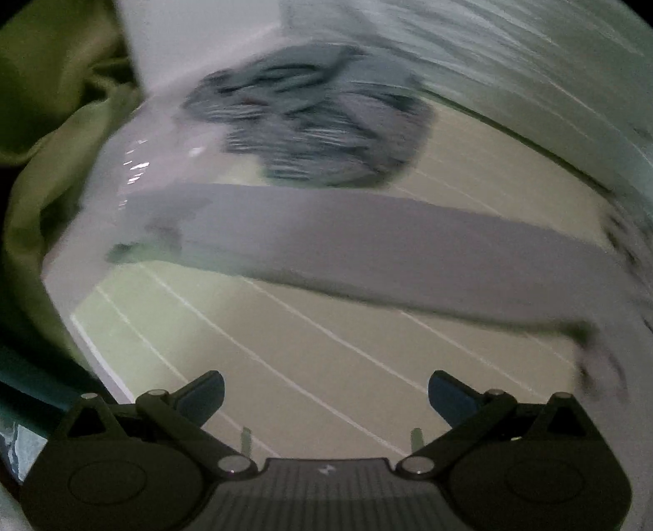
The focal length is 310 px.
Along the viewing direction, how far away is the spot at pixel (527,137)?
The spot at pixel (527,137) lies at roughly 43.2 cm from the camera.

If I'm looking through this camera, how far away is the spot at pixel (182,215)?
From where the picture was taken, the spot at pixel (182,215) is about 29.0 cm away.

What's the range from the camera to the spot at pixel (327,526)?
The spot at pixel (327,526) is at a depth of 3.8 cm.

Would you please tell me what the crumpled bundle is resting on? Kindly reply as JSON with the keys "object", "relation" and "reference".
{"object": "crumpled grey cloth-like bundle", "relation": "on", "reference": "pale beige surface with thin white lines"}

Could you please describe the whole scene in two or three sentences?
A black two-fingered gripper reaches in from the bottom of the view over a pale beige surface marked with thin white lines. A long grey strip of what looks like fabric stretches across the surface, with a crumpled grey cloth-like bundle beyond it. Olive-green fabric hangs at the left, and a shiny, translucent plastic-like sheet is at the upper right.

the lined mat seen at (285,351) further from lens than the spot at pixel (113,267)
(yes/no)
No.

